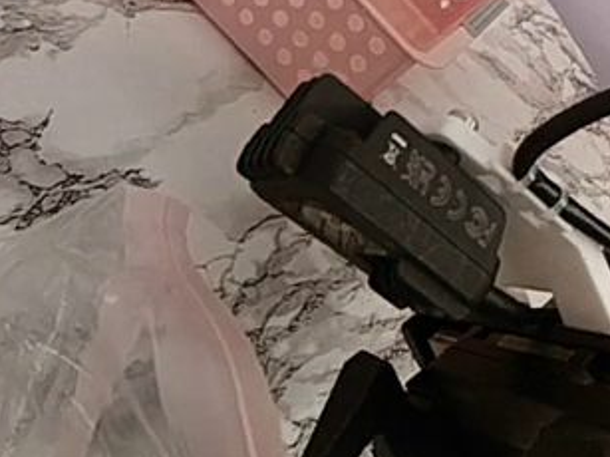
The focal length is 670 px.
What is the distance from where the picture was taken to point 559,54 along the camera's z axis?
630mm

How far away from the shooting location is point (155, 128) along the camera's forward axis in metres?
0.308

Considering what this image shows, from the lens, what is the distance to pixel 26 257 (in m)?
0.257

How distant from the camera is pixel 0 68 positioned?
0.901 feet

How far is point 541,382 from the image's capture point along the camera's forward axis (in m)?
0.137

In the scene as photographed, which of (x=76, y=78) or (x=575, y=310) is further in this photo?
(x=76, y=78)

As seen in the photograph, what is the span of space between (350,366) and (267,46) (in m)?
0.210

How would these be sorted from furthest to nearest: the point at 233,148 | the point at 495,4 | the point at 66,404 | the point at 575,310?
the point at 495,4
the point at 233,148
the point at 66,404
the point at 575,310

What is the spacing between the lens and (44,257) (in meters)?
0.262

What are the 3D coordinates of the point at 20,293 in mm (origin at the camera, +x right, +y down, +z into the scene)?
(-115, 24, 253)

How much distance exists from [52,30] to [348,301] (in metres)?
0.196

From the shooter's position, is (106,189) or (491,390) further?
(106,189)

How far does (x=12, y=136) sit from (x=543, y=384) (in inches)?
9.02

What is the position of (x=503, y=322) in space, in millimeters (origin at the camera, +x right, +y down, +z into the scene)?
(49, 23, 158)

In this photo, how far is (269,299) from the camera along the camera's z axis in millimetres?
301

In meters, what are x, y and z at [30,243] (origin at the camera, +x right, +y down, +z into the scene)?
(-0.110, 0.005, 0.255)

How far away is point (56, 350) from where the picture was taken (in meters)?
0.253

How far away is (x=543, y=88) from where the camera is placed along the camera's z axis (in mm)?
569

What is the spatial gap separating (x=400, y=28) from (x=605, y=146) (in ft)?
0.875

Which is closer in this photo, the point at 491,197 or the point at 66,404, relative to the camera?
the point at 491,197

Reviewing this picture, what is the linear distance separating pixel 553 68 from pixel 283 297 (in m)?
0.430

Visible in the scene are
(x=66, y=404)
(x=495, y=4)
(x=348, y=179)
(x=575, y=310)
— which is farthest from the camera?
(x=495, y=4)

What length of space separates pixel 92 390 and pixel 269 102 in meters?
0.181
